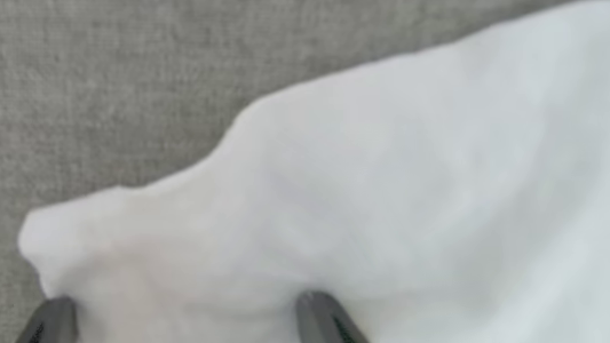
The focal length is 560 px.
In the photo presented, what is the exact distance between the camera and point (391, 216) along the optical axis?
9.5 cm

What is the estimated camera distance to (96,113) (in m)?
0.095

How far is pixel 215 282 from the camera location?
9.5 cm

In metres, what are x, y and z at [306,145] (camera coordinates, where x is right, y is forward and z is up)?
(0.000, 0.093, 0.004)

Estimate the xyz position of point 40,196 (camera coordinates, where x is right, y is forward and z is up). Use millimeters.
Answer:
(-48, 96, -4)

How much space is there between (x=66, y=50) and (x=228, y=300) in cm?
5.2

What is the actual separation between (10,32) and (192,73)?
3.3 centimetres

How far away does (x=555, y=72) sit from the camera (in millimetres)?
95

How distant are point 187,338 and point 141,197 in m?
0.028

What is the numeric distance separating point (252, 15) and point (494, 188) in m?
0.048

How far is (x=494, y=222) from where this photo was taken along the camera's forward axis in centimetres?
9.7

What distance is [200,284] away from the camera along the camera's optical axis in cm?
9.5

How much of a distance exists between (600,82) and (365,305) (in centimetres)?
5.0

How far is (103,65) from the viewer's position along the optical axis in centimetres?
9.4

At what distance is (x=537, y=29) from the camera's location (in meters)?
0.094

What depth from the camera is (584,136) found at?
96 millimetres

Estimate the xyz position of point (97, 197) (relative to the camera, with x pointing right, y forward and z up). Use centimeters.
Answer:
(-3.5, 9.3, -0.4)
